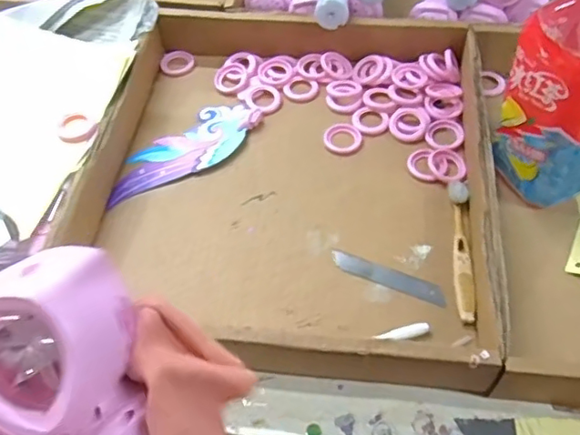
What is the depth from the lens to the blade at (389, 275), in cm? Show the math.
Edges: (332, 257), (445, 298)
True size parallel to the image plane ≈ 10.2 cm
Size in pixels = √((445 - 332)² + (298 - 257)²) = 120 px
Focal length ≈ 600 px
Depth = focal length · true size / size in pixels = 600 · 10.2 / 120 = 51.0 cm
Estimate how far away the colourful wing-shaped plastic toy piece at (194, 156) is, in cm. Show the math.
Edges: (106, 208), (258, 109)
True size parallel to the image plane ≈ 18.0 cm
Size in pixels = √((258 - 106)² + (208 - 109)²) = 181 px
Depth = focal length · true size / size in pixels = 600 · 18.0 / 181 = 59.7 cm
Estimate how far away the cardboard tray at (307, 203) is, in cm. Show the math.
Edges: (51, 236), (499, 236)
True size parallel to the image plane ≈ 41.4 cm
Size in pixels = 499 - 51 = 448 px
Depth = focal length · true size / size in pixels = 600 · 41.4 / 448 = 55.4 cm
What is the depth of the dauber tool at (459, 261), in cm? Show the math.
Edges: (456, 180), (466, 324)
True size parallel to the image plane ≈ 12.4 cm
Size in pixels = √((466 - 456)² + (324 - 180)²) = 144 px
Depth = focal length · true size / size in pixels = 600 · 12.4 / 144 = 51.7 cm
